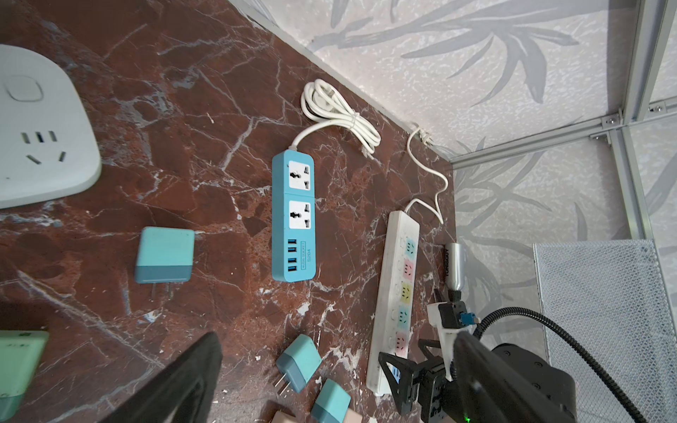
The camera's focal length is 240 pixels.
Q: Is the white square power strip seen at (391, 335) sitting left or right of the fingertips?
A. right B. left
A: A. right
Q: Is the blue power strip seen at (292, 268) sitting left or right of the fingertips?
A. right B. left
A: B. left
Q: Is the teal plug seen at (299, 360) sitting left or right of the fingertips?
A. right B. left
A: B. left
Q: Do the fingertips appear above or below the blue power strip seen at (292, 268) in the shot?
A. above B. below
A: B. below
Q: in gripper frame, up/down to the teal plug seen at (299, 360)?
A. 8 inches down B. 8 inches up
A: A. 8 inches down
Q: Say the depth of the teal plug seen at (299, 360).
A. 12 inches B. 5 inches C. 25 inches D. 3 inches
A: A. 12 inches
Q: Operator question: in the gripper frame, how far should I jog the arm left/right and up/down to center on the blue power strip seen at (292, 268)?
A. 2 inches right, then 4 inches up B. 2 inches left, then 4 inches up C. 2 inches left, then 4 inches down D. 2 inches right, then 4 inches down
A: C. 2 inches left, then 4 inches down
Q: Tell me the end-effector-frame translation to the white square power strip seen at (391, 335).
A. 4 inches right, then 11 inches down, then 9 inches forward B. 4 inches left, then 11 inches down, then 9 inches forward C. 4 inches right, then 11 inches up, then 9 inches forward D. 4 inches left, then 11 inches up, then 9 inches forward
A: A. 4 inches right, then 11 inches down, then 9 inches forward
